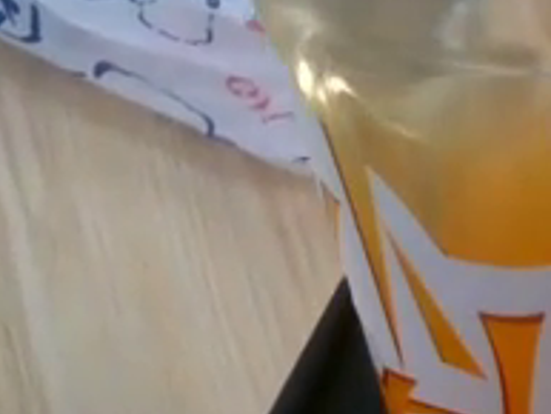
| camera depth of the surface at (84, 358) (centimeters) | 26.4 |
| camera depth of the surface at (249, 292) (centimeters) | 31.9 |
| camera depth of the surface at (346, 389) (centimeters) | 9.6 |
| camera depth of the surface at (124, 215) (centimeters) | 30.1 |
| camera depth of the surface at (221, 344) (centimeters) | 29.8 |
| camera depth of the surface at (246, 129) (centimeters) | 32.8 |
